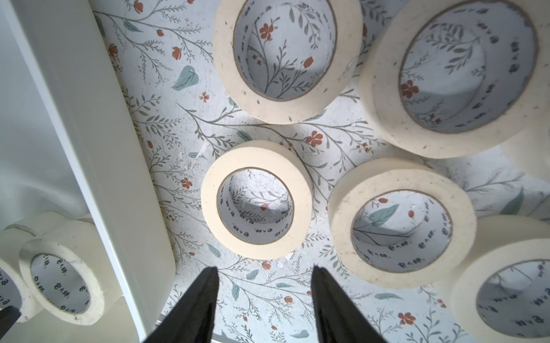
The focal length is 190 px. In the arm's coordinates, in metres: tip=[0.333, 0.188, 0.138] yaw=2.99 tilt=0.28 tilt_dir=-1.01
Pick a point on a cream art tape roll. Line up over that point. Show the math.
Cream art tape roll: pixel (402, 216)
Spot straight below the gripper: (289, 186)
Offset right in the picture ≈ 0.121 m
Offset up in the picture ≈ -0.025 m
Picture right, in the arm's axes = (cos(yaw), sin(yaw)) = (cos(2.99), sin(2.99)) = (-0.989, 0.151)
Picture up, in the arm's axes = (-sin(yaw), cos(yaw)) = (-0.151, -0.989)
Move = offset right × picture right + offset up × picture up = 0.121 × (-0.989, 0.151) + (-0.025) × (-0.151, -0.989) = (-0.116, 0.043) m
New position = tip + move = (0.333, 0.188) + (-0.116, 0.043) = (0.217, 0.231) m
Distance to move = √((-0.116)² + 0.043²) = 0.124 m
Lined up to begin with (within 0.02 m)? 0.124 ≥ 0.02, so no
